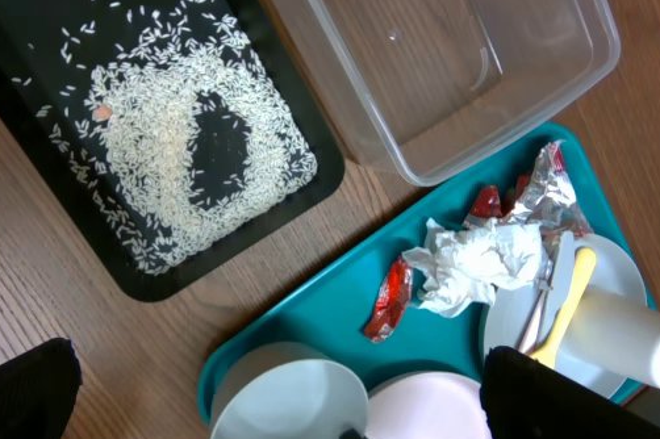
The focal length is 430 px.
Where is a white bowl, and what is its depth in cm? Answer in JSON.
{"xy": [289, 400], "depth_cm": 34.7}
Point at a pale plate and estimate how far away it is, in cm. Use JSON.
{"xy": [617, 277], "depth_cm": 41.9}
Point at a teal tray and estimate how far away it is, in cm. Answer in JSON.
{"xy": [320, 317], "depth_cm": 37.0}
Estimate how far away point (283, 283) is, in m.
0.36
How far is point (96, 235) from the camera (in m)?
0.32
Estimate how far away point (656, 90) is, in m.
0.42
